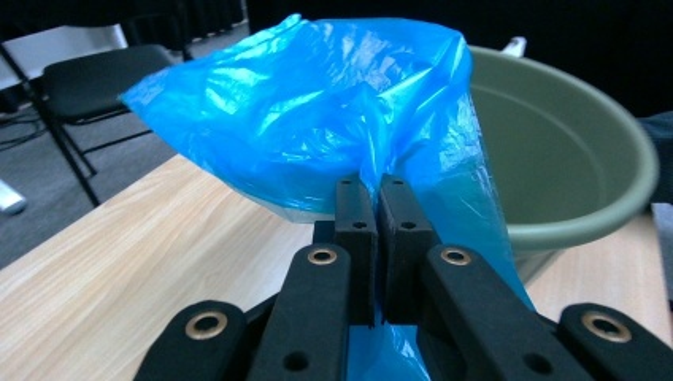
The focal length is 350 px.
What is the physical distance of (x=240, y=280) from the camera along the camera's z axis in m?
0.350

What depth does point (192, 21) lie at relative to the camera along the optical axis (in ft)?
7.366

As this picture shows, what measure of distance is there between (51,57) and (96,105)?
86.0 cm

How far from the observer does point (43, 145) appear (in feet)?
4.931

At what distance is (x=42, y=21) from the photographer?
2.524ft

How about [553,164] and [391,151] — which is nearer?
[391,151]

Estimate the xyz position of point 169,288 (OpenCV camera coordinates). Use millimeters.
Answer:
(-167, 96, 341)

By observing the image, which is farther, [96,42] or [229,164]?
[96,42]

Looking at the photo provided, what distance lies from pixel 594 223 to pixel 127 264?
0.399m

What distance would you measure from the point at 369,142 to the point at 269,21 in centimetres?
148.8

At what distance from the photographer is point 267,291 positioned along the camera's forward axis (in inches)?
13.46

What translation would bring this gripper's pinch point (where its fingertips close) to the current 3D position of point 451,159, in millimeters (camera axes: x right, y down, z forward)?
(35, -14, 24)

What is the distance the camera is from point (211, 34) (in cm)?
240.9

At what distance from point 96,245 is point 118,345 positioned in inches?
5.13

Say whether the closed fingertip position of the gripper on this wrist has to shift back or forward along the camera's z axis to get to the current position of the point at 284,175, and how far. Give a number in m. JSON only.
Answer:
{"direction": "forward", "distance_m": 0.029}

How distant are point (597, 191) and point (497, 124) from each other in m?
0.107

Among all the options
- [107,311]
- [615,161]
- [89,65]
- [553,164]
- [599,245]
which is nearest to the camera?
[615,161]

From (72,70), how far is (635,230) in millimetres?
1415

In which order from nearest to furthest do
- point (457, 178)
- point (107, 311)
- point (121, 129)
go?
point (457, 178)
point (107, 311)
point (121, 129)

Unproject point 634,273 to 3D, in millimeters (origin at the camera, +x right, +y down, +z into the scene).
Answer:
(315, 87, 362)

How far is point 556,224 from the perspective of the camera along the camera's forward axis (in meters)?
0.153

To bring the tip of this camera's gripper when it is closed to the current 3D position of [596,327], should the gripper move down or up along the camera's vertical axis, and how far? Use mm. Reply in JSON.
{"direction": "down", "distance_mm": 21}

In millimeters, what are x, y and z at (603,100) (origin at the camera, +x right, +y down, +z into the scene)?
(178, -60, 227)

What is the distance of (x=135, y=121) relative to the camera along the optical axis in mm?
1634

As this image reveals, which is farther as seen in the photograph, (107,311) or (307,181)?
(107,311)

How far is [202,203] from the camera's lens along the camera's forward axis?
0.426 metres

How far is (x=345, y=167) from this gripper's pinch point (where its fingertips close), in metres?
0.028
